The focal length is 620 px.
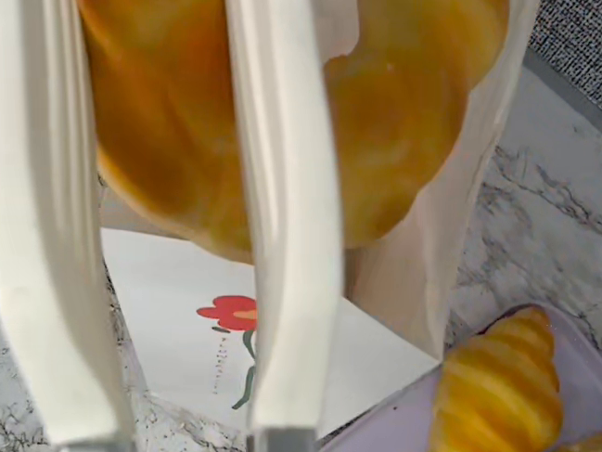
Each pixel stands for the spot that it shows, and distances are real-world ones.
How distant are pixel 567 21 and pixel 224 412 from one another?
421mm

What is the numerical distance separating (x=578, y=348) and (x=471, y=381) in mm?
110

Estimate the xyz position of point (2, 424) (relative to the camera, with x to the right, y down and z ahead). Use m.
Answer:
(-0.204, 0.126, 0.392)

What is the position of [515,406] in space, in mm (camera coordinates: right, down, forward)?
(130, 107, 405)

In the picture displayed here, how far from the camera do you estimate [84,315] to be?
64 mm

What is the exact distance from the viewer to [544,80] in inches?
22.68

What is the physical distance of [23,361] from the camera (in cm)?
6.1

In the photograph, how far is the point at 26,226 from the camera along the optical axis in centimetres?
6.0

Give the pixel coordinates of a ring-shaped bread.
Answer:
[408, 119]

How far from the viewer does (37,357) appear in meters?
0.061

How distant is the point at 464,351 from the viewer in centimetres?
42.9

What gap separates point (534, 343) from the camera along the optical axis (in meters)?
0.436

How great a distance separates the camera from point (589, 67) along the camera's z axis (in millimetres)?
585

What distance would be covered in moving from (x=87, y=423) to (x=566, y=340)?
47.1cm
